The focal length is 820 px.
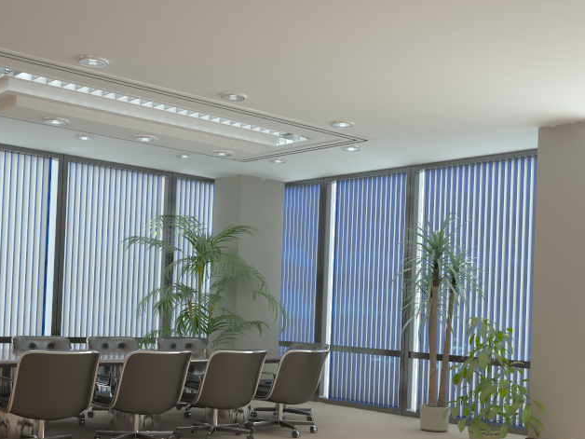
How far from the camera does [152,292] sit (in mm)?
11075

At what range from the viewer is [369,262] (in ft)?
34.9

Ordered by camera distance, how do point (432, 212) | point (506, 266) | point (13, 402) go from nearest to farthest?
point (13, 402), point (506, 266), point (432, 212)

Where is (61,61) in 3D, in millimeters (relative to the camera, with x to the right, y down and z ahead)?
(-1750, -1189, 6299)

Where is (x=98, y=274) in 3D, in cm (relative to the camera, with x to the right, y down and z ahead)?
(-251, 71, 1053)

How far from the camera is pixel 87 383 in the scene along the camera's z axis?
20.8 ft

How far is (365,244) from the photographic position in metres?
10.7

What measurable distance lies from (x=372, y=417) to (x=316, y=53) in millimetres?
5100

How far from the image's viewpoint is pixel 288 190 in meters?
12.0

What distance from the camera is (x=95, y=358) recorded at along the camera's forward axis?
636 cm

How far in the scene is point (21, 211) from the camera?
392 inches

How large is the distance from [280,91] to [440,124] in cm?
179

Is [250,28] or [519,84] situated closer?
[250,28]

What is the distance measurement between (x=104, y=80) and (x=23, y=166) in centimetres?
370

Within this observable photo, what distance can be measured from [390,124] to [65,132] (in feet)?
11.5

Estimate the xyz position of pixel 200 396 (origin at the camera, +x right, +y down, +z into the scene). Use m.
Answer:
(-0.82, 1.57, 7.19)

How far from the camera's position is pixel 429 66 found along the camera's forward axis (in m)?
6.14

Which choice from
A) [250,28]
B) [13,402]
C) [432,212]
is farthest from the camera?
[432,212]

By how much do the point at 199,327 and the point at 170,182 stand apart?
2126 mm

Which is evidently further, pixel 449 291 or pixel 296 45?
pixel 449 291

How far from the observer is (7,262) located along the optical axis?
9.72 metres

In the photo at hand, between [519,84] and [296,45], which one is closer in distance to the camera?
[296,45]

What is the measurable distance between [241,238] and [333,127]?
3373 mm
